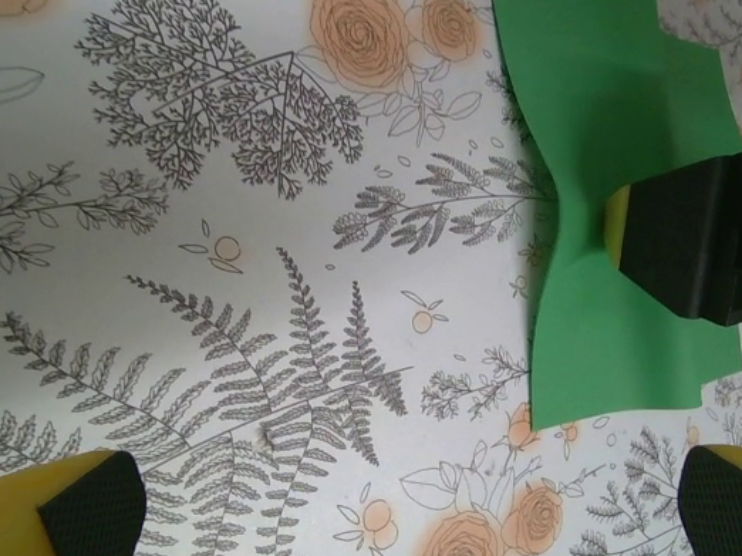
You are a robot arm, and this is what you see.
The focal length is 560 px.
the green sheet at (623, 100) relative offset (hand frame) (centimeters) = 10 right; 3 up; 20 forward
